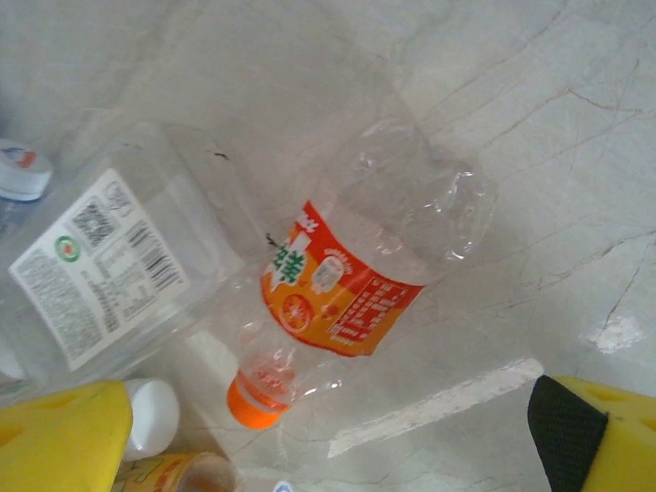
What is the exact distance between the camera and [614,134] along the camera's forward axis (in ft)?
0.525

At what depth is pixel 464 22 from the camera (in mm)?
169

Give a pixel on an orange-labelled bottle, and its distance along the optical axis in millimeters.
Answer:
[349, 276], 140 millimeters

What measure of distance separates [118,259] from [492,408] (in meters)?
0.185

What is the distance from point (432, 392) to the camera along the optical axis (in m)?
0.198

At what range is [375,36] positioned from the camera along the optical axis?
179 mm

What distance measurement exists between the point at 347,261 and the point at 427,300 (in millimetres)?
70

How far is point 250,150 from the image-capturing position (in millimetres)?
204

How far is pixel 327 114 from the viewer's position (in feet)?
0.626

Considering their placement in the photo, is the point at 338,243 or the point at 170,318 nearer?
the point at 338,243

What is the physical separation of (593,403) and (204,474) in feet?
0.671

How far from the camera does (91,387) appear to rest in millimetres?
84

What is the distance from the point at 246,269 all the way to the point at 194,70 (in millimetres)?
112

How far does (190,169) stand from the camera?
0.540 ft

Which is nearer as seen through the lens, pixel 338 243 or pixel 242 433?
pixel 338 243

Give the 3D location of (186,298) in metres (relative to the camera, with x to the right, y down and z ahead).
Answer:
(-0.057, 0.021, 0.168)

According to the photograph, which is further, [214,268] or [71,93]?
[71,93]

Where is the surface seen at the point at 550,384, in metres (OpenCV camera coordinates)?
(0.048, 0.029, 0.084)
